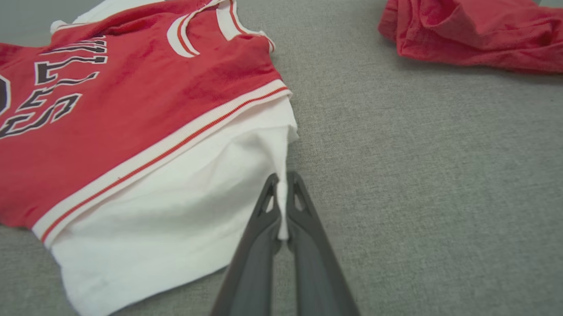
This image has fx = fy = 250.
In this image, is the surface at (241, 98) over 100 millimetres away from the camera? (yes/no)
yes
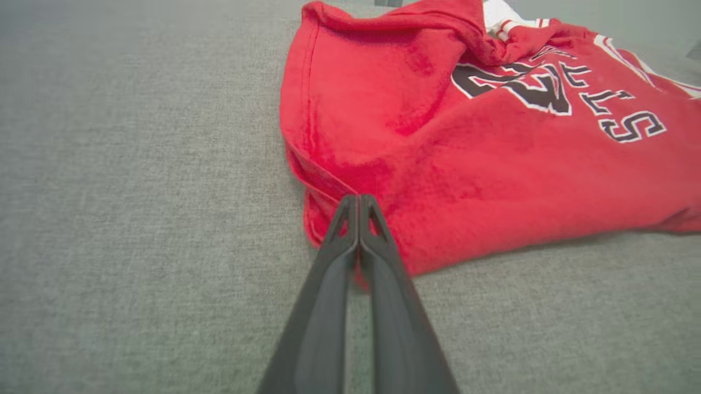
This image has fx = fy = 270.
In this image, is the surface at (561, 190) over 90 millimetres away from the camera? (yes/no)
yes
